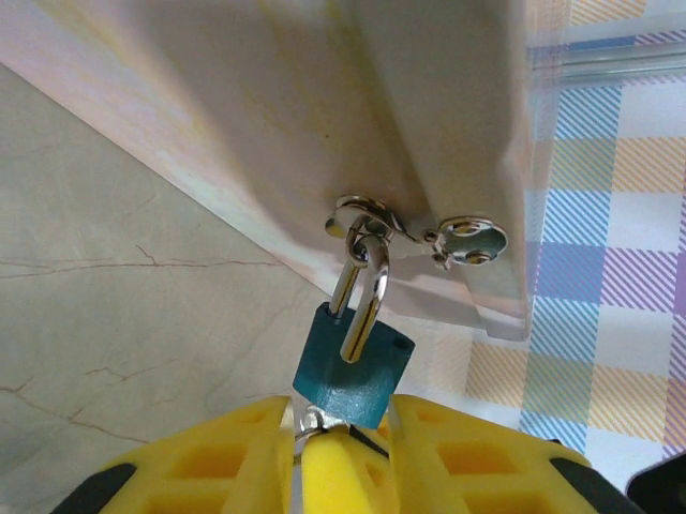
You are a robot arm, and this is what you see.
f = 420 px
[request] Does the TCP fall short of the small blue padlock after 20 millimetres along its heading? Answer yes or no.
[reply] No.
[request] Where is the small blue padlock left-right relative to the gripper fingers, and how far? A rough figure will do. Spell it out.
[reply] Right: three millimetres.
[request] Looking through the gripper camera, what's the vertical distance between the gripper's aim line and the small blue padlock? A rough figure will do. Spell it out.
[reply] Up: nine millimetres.
